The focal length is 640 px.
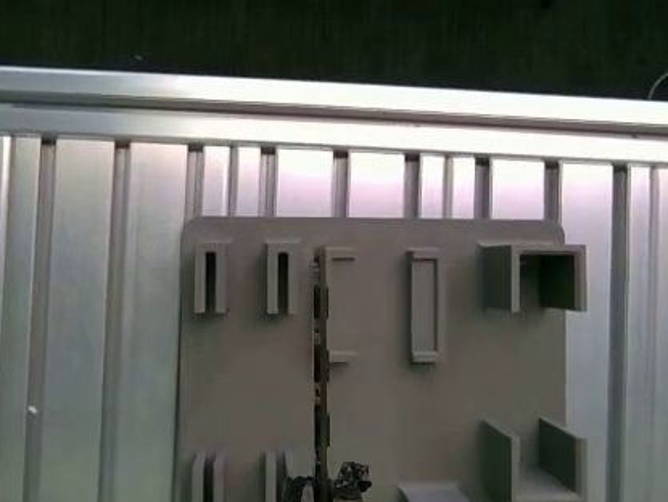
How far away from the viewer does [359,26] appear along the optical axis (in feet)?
3.860

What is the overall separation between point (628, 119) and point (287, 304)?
21.9cm

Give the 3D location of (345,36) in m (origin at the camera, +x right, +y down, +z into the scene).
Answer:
(0.020, -0.396, 1.172)

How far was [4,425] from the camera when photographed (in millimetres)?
325

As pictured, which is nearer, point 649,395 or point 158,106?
point 158,106

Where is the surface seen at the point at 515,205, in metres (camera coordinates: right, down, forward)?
(0.100, -0.026, 0.362)

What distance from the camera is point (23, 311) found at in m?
0.327

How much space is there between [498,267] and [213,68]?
3.039ft

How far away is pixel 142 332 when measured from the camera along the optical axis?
1.096 ft

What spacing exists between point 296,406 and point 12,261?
0.558ft

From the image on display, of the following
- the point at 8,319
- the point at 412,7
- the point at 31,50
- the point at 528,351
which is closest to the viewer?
the point at 8,319

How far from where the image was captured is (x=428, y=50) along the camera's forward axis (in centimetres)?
119.4

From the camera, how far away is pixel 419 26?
1.193 meters

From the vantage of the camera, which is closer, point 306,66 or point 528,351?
point 528,351

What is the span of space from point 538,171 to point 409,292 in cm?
10.2

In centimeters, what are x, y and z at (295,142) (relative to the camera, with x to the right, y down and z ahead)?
(-2.1, -5.9, 34.6)

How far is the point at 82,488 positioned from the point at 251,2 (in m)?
1.006

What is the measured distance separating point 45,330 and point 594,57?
1197 mm

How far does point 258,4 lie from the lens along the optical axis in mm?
1151

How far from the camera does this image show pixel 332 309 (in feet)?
1.098

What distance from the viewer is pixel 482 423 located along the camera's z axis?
0.349 meters

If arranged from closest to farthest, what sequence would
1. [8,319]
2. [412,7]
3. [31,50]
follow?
[8,319] → [31,50] → [412,7]
